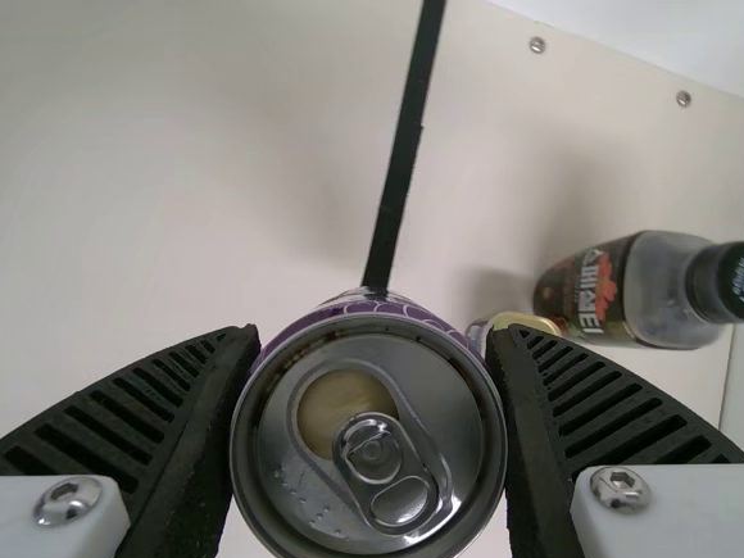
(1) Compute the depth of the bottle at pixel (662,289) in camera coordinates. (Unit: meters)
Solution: 0.260 m
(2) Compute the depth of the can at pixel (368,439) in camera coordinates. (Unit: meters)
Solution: 0.094 m
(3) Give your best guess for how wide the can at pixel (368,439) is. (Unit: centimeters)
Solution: 5.5 cm
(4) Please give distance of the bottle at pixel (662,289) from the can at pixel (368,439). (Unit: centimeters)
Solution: 21.8 cm
